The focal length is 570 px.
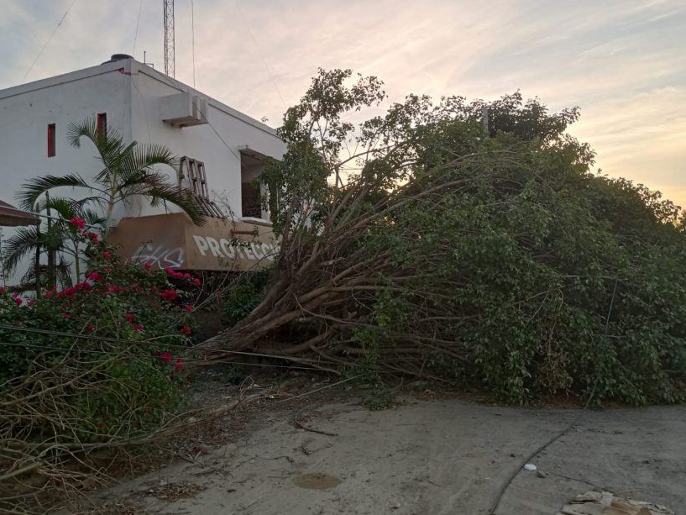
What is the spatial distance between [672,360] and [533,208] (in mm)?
2448

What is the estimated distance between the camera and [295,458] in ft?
17.7

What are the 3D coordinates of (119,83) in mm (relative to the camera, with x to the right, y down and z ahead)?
(-4923, -3832, 12507)

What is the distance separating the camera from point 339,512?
13.5 ft

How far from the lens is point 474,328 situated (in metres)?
7.24

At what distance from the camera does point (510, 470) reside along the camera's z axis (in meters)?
4.81

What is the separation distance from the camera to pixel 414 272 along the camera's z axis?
27.0 feet

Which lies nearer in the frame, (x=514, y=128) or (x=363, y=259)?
(x=363, y=259)

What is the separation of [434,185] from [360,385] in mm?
3419

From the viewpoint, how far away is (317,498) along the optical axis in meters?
4.37

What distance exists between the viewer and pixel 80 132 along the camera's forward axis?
37.1ft

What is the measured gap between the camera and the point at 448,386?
26.6 ft

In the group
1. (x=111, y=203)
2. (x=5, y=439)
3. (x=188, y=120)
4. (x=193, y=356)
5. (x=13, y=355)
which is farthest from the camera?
(x=188, y=120)

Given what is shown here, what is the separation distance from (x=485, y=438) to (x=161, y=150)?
30.9ft

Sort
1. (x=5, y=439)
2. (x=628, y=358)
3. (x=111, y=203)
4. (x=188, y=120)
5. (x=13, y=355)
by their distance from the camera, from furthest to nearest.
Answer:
(x=188, y=120), (x=111, y=203), (x=628, y=358), (x=13, y=355), (x=5, y=439)

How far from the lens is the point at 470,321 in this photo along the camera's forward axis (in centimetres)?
754

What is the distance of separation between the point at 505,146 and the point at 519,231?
2.49 meters

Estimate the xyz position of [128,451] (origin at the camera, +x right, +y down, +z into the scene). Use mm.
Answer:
(-1849, 1675, 4900)

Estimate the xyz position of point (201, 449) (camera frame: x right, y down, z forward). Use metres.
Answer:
(-1.39, 1.89, 5.57)

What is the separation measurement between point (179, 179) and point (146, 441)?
9577mm

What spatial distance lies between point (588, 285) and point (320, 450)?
3961 mm

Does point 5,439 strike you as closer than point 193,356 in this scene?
Yes

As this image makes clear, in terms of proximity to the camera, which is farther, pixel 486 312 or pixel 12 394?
pixel 486 312
